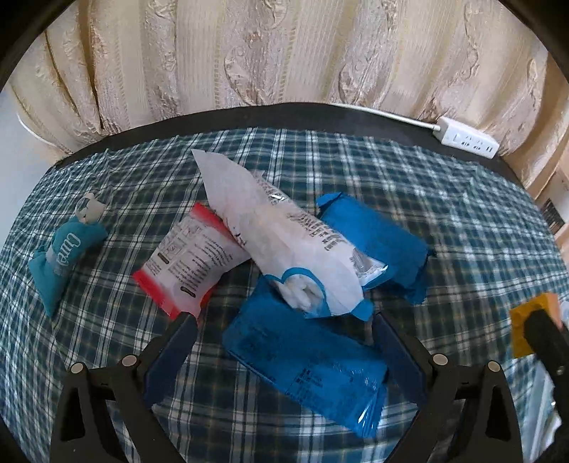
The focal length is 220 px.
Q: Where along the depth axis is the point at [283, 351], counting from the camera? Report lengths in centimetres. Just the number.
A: 9.9
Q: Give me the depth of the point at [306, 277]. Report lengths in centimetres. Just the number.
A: 9.3
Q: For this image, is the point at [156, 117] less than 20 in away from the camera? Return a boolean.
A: True
